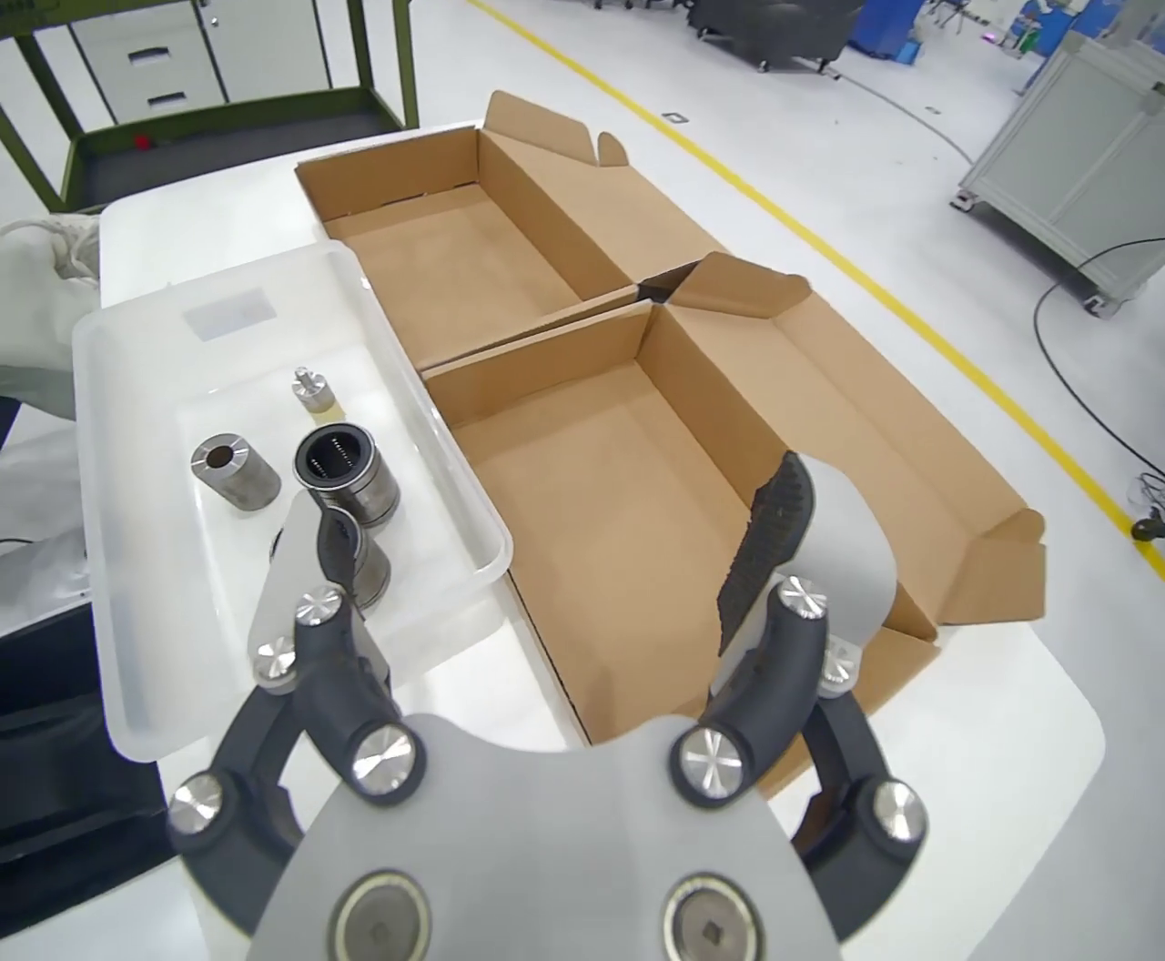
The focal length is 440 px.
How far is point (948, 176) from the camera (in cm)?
240.8
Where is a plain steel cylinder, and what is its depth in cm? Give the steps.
Location: (224, 461)
Edges: (204, 442), (267, 505)
Size in the image = √((267 − 204)² + (505 − 442)²) = 89 px
Real size ≈ 6.1 cm
Distance from the camera = focal length × real size / size in the image = 440 × 6.1 / 89 = 30.2 cm
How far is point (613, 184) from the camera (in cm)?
59.2
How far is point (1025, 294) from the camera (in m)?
1.831
